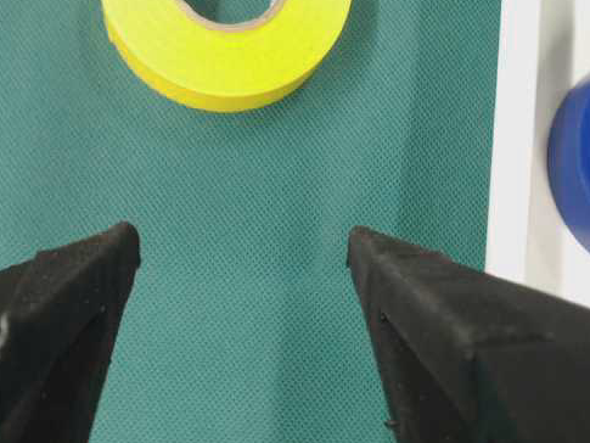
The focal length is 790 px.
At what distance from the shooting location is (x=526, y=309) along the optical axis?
0.102m

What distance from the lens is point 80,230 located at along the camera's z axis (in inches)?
8.98

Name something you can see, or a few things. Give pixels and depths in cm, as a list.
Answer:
- yellow tape (229, 49): 22.0 cm

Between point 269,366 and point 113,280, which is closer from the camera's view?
point 113,280

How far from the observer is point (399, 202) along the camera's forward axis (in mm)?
247

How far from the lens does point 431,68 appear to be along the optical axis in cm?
25.4

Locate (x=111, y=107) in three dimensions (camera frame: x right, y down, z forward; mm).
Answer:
(-55, -34, 235)

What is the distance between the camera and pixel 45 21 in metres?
0.234

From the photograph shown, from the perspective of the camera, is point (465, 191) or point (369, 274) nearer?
point (369, 274)

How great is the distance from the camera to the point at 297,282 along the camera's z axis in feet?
0.780

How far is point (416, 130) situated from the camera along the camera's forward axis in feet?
0.823

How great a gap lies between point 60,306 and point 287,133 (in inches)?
5.65

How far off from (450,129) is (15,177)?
134mm

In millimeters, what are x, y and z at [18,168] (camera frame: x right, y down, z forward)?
(-81, -15, 227)

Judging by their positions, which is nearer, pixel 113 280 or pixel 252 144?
pixel 113 280

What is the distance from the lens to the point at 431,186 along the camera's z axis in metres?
0.249

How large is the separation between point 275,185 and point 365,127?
0.034 m

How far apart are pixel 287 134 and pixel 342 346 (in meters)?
0.067
